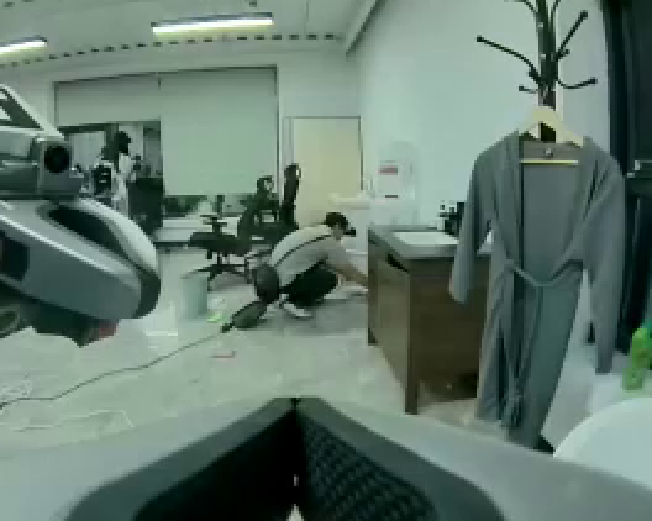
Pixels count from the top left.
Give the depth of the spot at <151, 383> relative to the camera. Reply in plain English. Close to 1.9 m.
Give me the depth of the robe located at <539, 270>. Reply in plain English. 1.0 m.
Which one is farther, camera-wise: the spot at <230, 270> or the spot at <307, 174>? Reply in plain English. The spot at <307, 174> is further.
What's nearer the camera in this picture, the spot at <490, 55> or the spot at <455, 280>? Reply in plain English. The closer one is the spot at <455, 280>.
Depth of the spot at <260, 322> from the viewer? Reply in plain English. 2.7 m, roughly.
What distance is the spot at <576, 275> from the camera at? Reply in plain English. About 0.9 m from the camera.
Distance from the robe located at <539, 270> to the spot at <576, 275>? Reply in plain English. About 0.1 m, straight-line.
